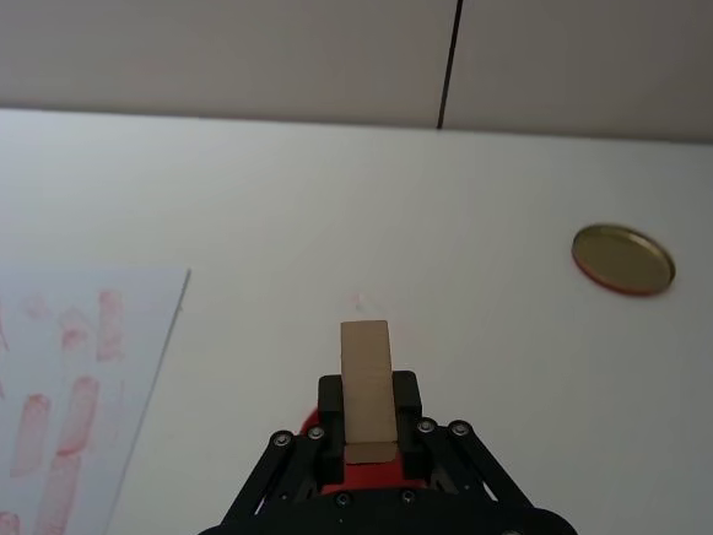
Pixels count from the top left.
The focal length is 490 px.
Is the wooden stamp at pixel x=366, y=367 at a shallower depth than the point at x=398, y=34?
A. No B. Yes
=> B. Yes
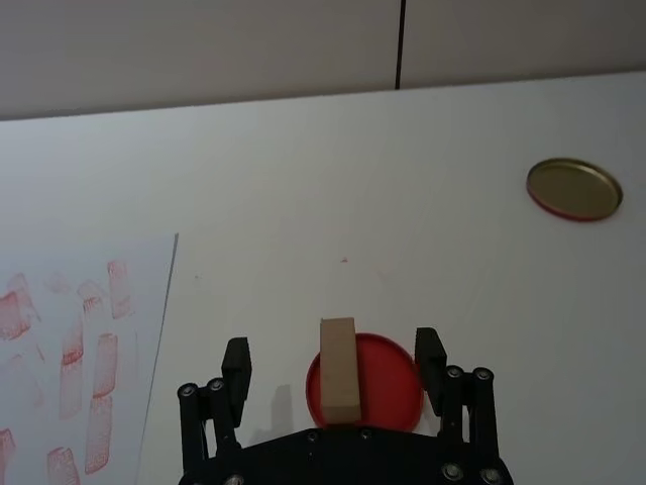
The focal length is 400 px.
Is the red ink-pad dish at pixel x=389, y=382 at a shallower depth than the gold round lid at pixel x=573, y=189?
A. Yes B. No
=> A. Yes
